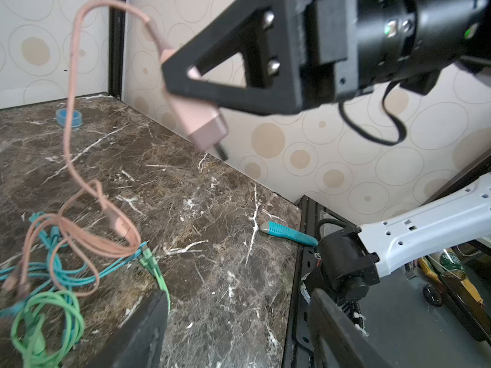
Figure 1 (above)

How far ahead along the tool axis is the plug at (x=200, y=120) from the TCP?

0.072 meters

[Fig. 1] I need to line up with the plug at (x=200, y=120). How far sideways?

0.022 meters to the left

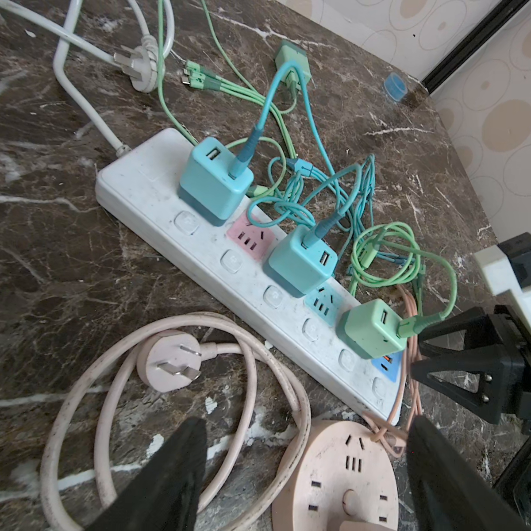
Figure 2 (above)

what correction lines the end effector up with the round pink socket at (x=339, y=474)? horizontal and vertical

0.027 meters to the right; 0.138 meters down

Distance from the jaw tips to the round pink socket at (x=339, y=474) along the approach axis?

0.069 meters

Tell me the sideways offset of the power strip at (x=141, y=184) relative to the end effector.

0.112 meters to the left

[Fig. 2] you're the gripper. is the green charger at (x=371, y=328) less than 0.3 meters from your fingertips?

Yes

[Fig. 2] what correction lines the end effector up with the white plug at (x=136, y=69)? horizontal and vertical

0.142 meters to the left; 0.114 meters up

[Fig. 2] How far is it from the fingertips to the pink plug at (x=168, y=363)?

0.126 meters

